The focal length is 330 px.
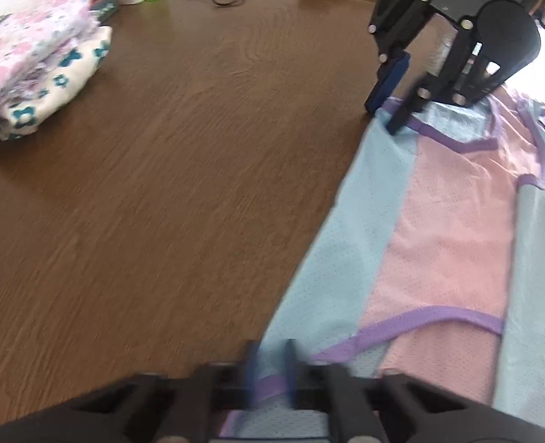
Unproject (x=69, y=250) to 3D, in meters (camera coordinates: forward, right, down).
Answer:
(0.188, -0.135, 0.015)

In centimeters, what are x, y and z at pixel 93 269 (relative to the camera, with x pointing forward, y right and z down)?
(18.2, -11.2, 2.7)

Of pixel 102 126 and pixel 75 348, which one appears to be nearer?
pixel 75 348

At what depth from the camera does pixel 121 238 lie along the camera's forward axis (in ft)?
0.632

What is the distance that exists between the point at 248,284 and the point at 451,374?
132 mm

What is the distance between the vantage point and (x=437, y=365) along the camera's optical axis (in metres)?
0.157

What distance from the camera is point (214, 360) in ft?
0.518

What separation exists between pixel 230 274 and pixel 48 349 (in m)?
0.126

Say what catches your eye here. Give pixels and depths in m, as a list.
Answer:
- brown wooden table (138, 217): 0.200 m

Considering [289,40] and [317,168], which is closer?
[317,168]

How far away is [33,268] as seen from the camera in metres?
0.181

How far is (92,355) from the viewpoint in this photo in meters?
0.155

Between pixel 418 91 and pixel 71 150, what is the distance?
0.901ft

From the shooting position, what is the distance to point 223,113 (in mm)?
249

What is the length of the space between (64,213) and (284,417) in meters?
0.200

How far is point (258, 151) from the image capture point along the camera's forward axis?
228 millimetres

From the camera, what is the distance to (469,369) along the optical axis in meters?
0.155

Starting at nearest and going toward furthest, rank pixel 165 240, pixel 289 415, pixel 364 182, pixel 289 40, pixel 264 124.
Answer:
pixel 289 415, pixel 165 240, pixel 364 182, pixel 264 124, pixel 289 40
